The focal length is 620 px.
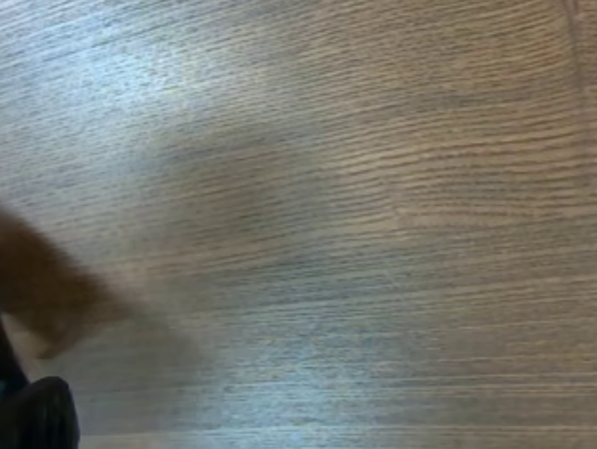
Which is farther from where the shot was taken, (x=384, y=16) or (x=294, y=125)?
(x=294, y=125)

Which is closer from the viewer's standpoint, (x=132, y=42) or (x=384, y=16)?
(x=384, y=16)

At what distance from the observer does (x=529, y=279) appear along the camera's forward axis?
239 mm

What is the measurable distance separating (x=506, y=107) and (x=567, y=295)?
7.9cm

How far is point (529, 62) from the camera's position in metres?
0.211

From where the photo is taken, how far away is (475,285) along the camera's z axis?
0.812ft

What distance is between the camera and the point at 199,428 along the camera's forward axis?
32.4 cm

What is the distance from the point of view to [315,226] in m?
0.263

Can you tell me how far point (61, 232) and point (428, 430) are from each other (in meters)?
0.194

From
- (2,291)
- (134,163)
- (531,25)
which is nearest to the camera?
(531,25)

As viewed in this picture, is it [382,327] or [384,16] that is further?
[382,327]

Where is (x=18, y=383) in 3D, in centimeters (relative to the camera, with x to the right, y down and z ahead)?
(-14.2, 8.0, 34.1)

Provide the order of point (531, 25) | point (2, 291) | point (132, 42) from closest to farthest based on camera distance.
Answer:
point (531, 25) → point (132, 42) → point (2, 291)

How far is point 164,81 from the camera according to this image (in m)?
0.263

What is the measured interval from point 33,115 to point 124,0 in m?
0.073

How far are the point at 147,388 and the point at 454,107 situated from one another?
20.8cm

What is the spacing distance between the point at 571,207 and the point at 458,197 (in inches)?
1.68

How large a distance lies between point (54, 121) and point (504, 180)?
19.9cm

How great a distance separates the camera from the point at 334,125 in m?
0.244

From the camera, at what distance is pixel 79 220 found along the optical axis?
30.3cm

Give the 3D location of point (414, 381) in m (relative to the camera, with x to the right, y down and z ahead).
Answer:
(0.052, 0.069, 0.273)

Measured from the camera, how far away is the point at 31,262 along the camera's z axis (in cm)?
32.2

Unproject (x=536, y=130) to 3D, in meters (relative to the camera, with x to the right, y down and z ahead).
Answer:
(0.088, -0.034, 0.218)
